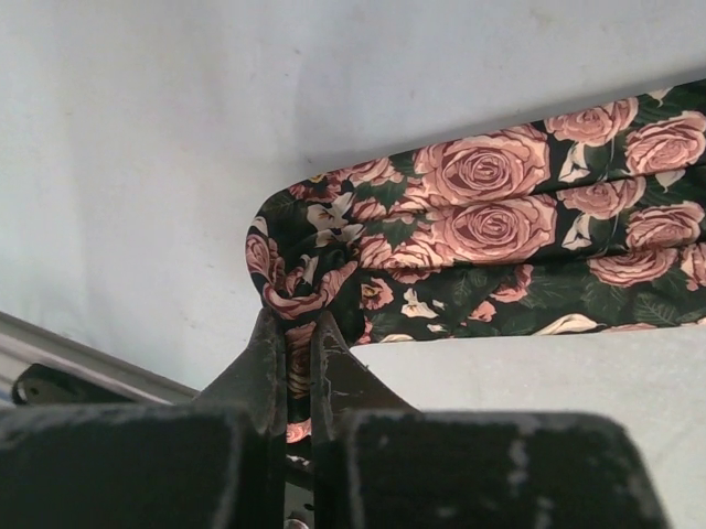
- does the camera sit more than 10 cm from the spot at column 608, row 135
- yes
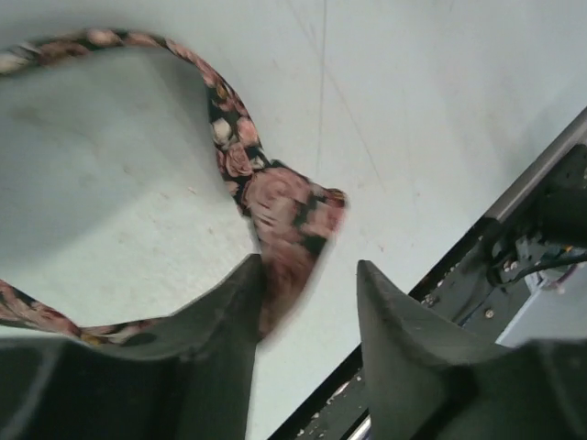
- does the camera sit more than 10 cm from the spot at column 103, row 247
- yes
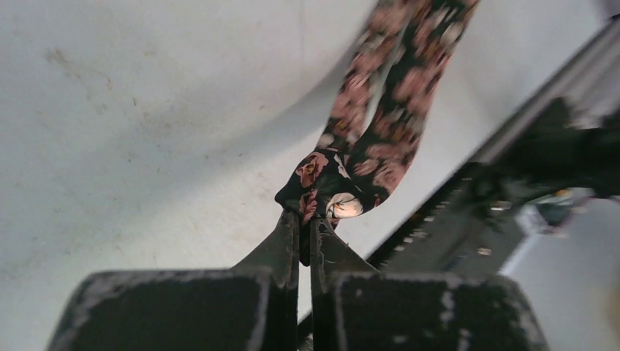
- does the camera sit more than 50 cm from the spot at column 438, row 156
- no
